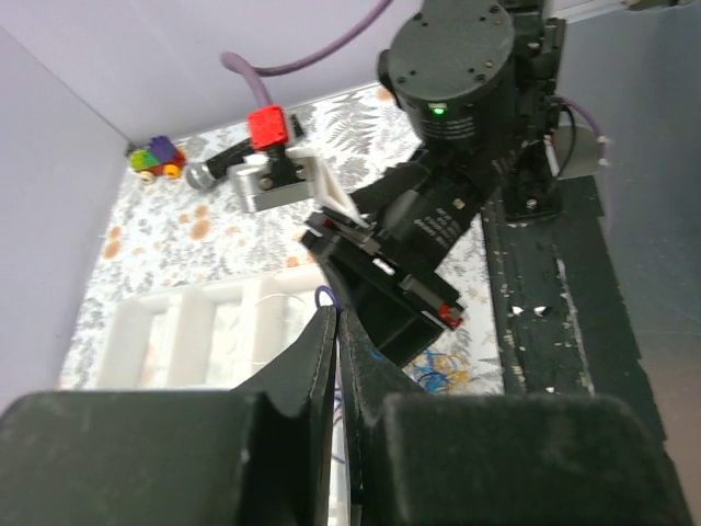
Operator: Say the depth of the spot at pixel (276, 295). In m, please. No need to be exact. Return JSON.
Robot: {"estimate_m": 0.60}
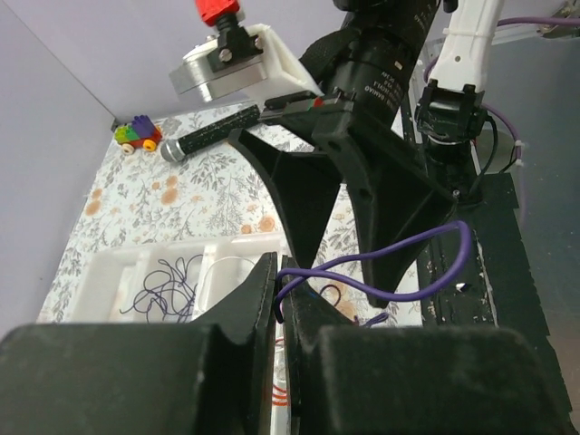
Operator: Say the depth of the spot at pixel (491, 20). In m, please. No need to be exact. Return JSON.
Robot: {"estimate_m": 0.41}
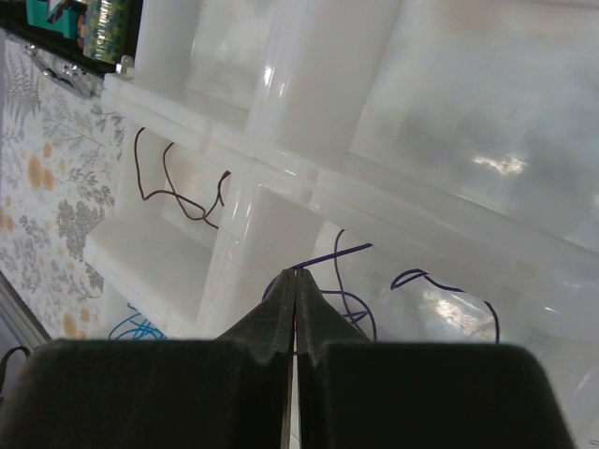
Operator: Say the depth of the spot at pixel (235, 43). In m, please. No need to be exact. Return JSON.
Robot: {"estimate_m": 0.27}
